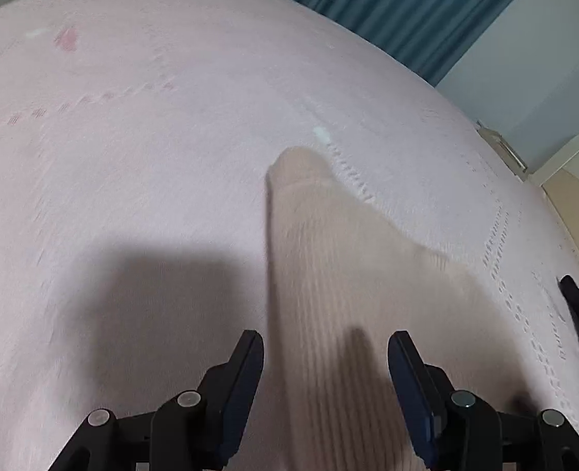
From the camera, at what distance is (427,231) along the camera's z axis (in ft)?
1.25

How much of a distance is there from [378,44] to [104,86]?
6.171 ft

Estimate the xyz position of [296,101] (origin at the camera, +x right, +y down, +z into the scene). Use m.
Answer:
(0.007, -0.192, 0.427)

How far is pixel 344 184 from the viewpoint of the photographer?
0.35 metres

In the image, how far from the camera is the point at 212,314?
0.608 ft

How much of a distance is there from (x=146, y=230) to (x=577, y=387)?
0.73 m

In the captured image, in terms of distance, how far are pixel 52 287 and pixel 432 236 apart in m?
0.40

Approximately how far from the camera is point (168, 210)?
219 mm

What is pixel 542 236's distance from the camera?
31.45 inches

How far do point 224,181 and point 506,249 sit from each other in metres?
0.55

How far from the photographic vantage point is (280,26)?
688 mm

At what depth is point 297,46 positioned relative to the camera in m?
0.62

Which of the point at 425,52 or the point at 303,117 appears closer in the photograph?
the point at 303,117

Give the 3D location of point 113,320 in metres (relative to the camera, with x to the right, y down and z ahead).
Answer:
(-0.100, 0.045, 0.155)

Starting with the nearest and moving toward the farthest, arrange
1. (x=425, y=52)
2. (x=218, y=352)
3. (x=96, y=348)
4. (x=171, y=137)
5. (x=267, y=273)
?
1. (x=96, y=348)
2. (x=218, y=352)
3. (x=267, y=273)
4. (x=171, y=137)
5. (x=425, y=52)

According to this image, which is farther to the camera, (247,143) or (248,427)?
(247,143)

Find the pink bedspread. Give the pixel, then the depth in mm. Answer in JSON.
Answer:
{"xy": [73, 189], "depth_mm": 189}

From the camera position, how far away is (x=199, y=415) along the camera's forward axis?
0.07 meters

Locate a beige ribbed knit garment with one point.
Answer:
(331,292)
